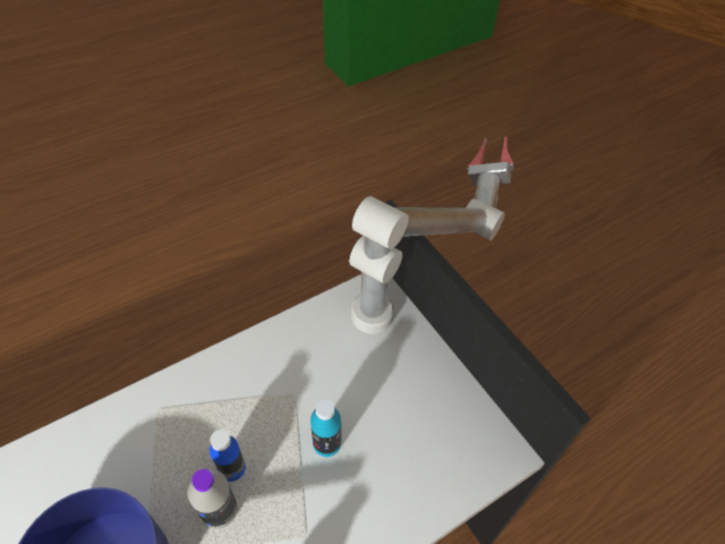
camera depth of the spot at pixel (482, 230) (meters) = 1.253
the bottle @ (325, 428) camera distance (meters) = 0.961
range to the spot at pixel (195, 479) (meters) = 0.862
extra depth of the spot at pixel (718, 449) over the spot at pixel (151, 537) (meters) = 0.751
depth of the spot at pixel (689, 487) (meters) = 1.629
